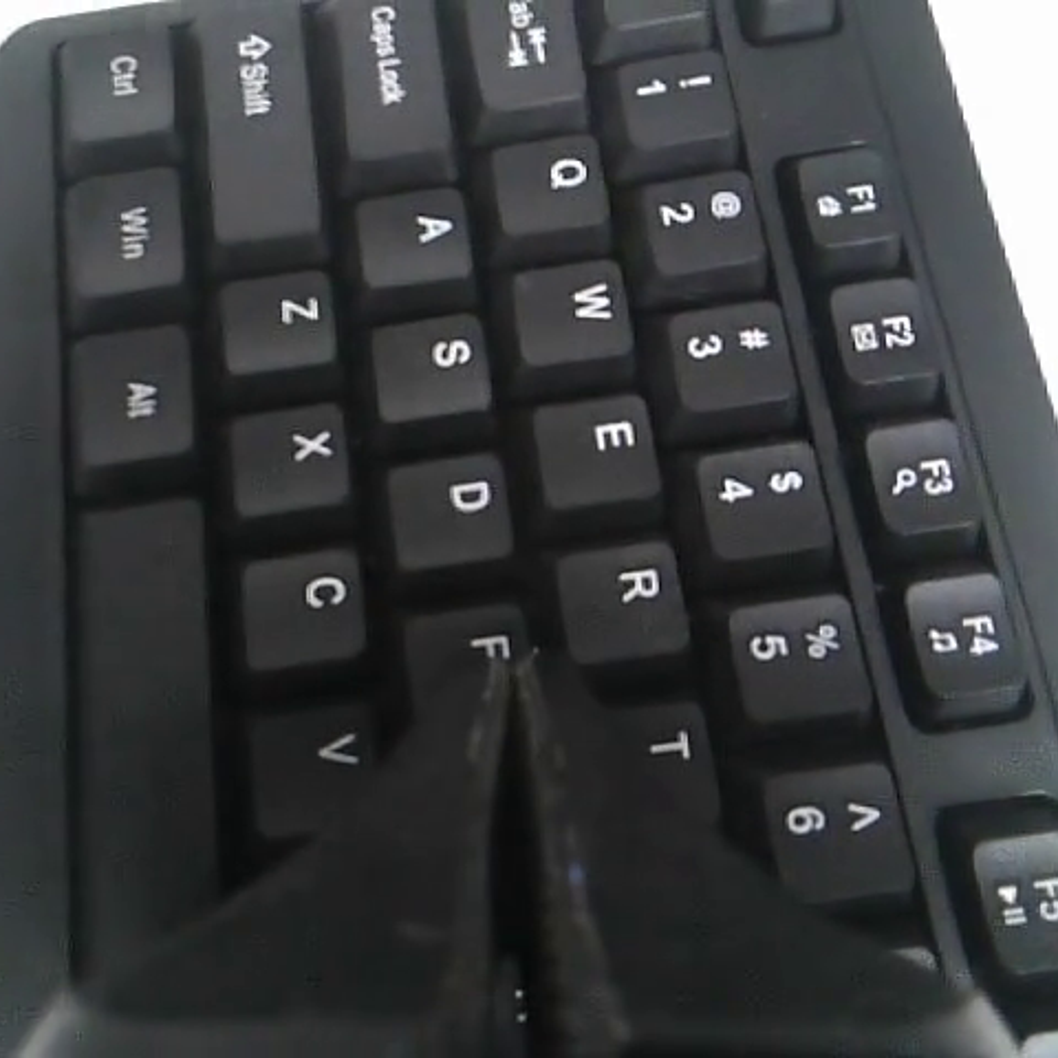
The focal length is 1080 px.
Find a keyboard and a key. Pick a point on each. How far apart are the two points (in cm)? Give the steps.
Keyboard: pixel (406, 336), depth ≈ 13.9 cm
Key: pixel (124, 232), depth ≈ 14.7 cm
Gap across the image ≈ 4.1 cm
Depth gap = 14.7 - 13.9 = 0.8 cm
Straight-line distance = √(gap across the image² + depth gap²) = √(4.1² + 0.8²) = 4.2 cm
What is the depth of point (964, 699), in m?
0.12
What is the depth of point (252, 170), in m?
0.15
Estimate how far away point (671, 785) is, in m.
0.12
